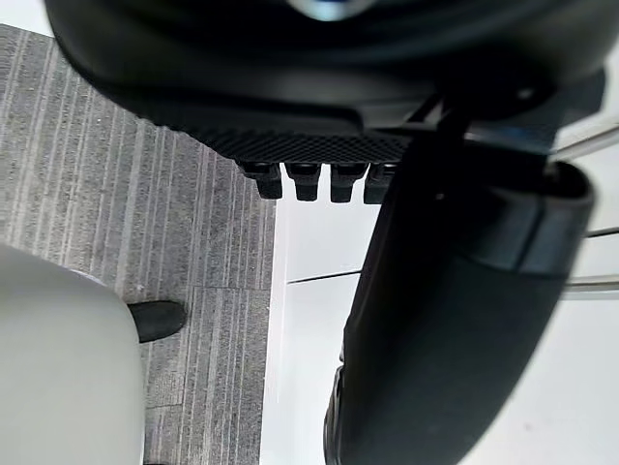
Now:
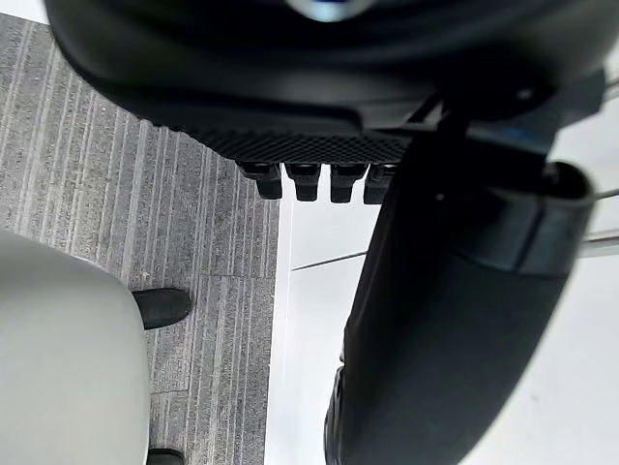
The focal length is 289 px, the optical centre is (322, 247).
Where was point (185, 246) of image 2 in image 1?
[180, 258]
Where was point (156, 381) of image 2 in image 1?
[149, 395]
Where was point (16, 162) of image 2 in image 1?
[9, 173]
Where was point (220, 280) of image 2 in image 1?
[215, 292]
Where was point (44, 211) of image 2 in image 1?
[38, 223]
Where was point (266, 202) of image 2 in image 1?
[262, 214]
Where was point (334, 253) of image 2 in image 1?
[331, 268]
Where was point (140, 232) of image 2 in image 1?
[135, 244]
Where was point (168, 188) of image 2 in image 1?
[164, 199]
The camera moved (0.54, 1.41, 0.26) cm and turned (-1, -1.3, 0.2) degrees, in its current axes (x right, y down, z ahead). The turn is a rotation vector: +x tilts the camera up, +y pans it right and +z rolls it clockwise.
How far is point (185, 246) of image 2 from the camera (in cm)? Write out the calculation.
Match in image 1: (180, 258)
Lens distortion: small
With the camera's turn undone = (180, 258) rotated by (1, 1.3, -0.2) degrees = (188, 253)
Parallax in y = 253 - 246 = 7 px, too small to triangulate
Depth by eye: about 55.8 cm
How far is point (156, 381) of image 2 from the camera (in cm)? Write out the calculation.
Match in image 1: (149, 395)
Lens distortion: small
With the camera's turn undone = (149, 395) rotated by (1, 1.3, -0.2) degrees = (160, 387)
Parallax in y = 387 - 381 = 6 px, too small to triangulate
Depth by eye: about 51.1 cm
